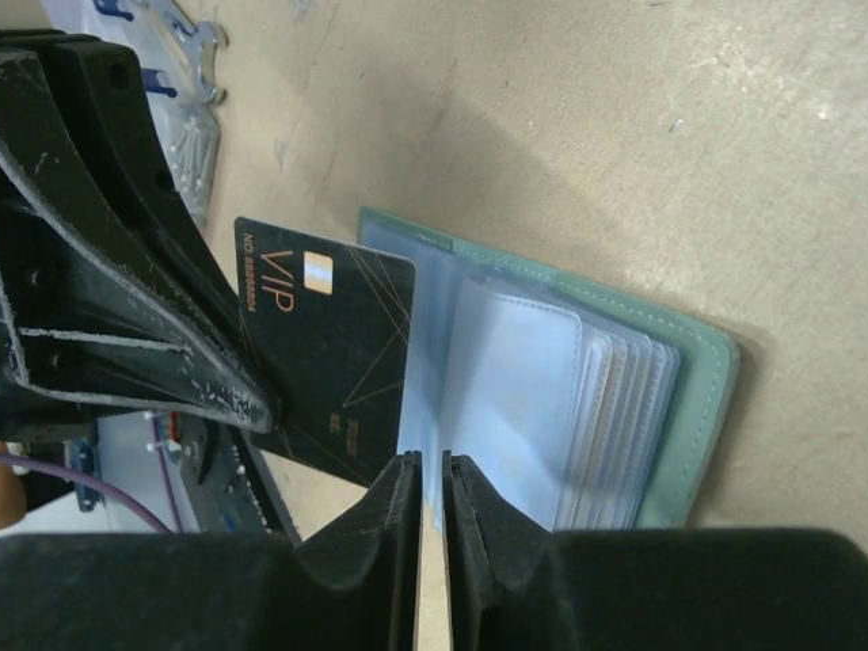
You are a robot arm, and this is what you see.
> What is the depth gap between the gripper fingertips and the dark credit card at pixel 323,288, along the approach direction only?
4.5cm.
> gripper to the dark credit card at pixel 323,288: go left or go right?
Left.
